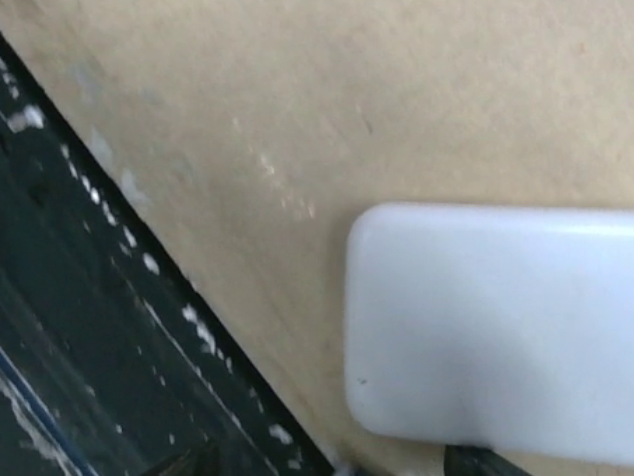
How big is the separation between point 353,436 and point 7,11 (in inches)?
5.59

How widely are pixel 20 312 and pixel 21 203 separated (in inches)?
1.27

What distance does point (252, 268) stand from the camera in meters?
0.16

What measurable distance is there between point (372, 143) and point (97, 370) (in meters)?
0.10

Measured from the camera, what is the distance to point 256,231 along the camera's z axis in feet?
0.51

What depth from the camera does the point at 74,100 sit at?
0.531 ft

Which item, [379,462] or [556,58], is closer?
[556,58]

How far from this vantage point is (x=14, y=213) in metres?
0.17

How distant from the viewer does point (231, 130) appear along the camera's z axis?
151 mm

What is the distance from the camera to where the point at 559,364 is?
120mm

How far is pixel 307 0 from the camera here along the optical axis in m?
0.14

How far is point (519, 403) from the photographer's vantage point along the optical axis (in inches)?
4.91

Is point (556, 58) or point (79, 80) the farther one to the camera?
point (79, 80)

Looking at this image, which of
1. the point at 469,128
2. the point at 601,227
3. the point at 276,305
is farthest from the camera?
the point at 276,305

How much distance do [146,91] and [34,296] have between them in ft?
0.23

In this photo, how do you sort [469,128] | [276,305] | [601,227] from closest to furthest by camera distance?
[601,227], [469,128], [276,305]

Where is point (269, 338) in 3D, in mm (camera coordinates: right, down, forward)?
(-12, 27, 161)

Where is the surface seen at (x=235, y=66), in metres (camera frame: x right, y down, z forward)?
(-0.019, -0.040, 0.147)

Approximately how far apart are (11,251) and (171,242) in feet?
0.16

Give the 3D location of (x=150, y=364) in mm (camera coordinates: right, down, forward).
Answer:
(-47, 36, 170)

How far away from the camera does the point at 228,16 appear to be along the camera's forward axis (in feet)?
0.47

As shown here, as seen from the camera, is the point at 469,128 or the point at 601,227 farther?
the point at 469,128

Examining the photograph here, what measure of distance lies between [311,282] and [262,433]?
0.05m
